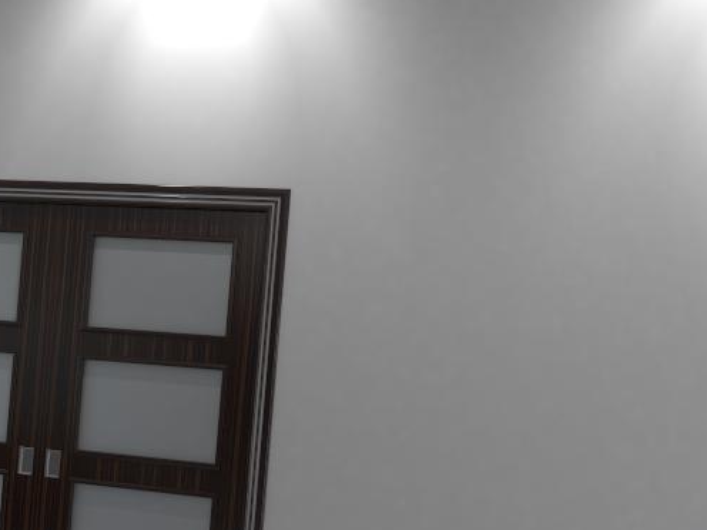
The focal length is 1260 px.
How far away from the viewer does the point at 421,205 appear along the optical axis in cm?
427

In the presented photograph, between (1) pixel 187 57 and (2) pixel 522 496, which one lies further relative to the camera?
(1) pixel 187 57

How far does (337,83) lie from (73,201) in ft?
3.43

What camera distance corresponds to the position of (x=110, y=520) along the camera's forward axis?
444 centimetres

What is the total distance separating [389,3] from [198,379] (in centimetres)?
145

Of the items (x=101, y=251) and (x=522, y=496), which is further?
(x=101, y=251)

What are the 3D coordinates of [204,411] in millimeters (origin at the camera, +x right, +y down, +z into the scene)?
(-525, 514, 4408)

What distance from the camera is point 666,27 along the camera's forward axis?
4.15 meters

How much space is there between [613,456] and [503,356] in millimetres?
468

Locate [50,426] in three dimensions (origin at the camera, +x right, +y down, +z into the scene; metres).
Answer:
(-1.10, 0.59, 4.52)

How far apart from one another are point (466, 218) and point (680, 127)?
2.36 feet

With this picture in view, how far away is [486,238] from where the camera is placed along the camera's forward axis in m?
4.21

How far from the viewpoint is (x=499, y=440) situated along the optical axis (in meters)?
4.12

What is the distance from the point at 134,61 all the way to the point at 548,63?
146 centimetres

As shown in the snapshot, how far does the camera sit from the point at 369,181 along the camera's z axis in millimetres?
4323

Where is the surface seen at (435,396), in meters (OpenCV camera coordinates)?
(0.27, 0.44, 4.19)

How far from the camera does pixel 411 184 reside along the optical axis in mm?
4289

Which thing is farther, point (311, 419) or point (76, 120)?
point (76, 120)

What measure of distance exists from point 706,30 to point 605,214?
2.11 feet

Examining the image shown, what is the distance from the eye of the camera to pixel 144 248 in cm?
453

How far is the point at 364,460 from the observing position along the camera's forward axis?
4.22 m
